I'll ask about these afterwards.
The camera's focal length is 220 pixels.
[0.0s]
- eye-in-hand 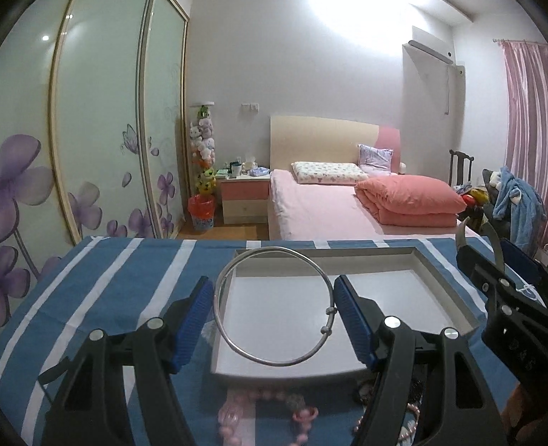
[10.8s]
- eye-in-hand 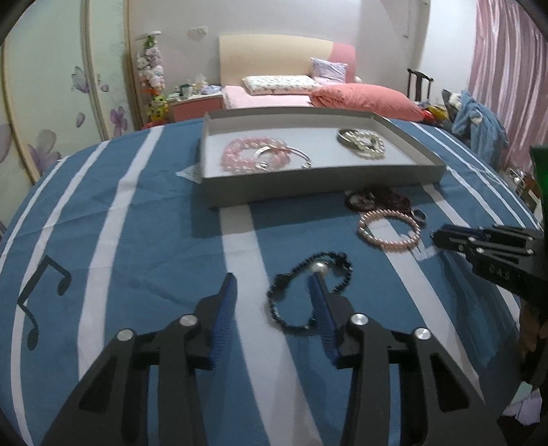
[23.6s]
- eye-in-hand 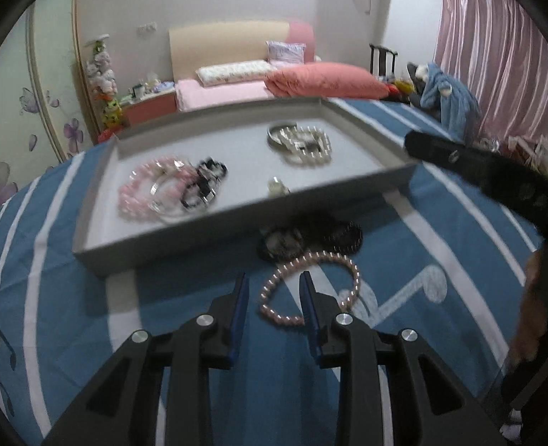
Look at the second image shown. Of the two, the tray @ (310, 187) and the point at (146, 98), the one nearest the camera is the tray @ (310, 187).
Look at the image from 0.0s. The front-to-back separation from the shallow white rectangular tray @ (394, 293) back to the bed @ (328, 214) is 1010 mm.
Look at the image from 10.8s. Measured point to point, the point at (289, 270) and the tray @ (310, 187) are 88 mm apart.
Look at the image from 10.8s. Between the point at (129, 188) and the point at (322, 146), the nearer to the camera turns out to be the point at (129, 188).
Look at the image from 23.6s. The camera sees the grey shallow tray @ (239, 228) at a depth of 151 mm.
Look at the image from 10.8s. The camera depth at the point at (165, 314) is 126 mm.
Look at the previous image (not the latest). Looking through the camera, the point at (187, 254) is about 162 mm away.
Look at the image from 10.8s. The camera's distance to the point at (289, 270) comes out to 157 mm.
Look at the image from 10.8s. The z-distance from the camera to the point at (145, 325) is 117 mm.
